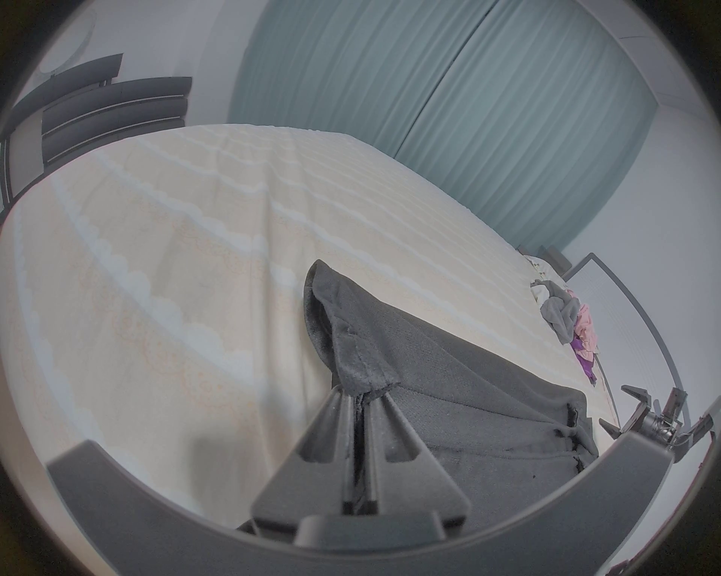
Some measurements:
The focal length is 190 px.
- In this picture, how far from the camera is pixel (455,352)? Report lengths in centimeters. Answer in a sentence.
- The distance from the camera to pixel (455,352) is 15.8 cm.
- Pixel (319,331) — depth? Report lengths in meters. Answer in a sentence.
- From the viewpoint of this photo, pixel (319,331) is 0.116 m away.
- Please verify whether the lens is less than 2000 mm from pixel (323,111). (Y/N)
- Y
